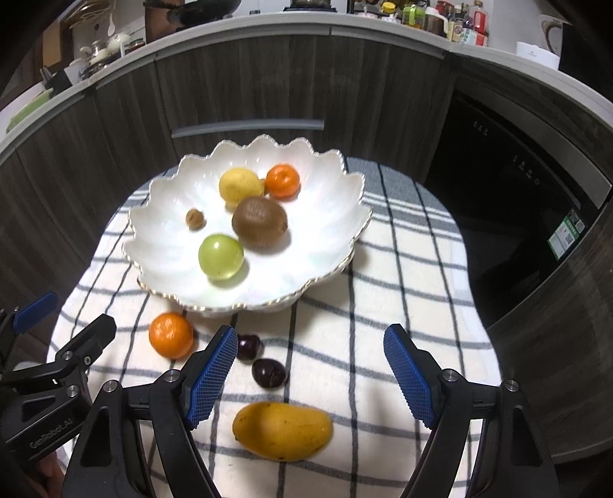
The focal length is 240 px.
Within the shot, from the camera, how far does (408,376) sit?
8.2 cm

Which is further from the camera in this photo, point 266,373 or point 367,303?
point 367,303

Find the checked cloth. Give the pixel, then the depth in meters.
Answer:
(402, 290), 0.254 meters

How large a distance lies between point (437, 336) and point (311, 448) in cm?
16.9

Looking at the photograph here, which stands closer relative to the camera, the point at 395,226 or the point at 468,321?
the point at 468,321

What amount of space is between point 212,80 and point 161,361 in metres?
0.81

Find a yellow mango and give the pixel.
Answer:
[282,430]

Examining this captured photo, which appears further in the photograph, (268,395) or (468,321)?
(468,321)

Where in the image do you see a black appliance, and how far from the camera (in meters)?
[509,199], 0.361 meters

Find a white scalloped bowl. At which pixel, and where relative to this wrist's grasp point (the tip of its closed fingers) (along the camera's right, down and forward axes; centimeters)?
[337,214], offset (3.2, -9.7, 15.4)

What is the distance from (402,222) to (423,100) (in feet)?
1.94

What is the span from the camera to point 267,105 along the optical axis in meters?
0.65

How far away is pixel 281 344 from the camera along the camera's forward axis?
8.51 inches

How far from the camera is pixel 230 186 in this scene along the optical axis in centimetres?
27.8

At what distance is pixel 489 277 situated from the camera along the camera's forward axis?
20.18 inches

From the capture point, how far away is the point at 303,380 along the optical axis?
19.5cm

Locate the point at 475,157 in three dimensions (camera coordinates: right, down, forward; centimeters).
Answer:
(43.9, -28.3, 47.1)

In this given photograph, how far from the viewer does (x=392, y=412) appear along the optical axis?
0.569 ft

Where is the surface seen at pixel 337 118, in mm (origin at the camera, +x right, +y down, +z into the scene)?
(91, -482, 680)

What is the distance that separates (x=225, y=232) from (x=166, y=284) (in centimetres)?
11.1

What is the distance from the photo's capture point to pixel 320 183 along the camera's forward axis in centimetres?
31.5
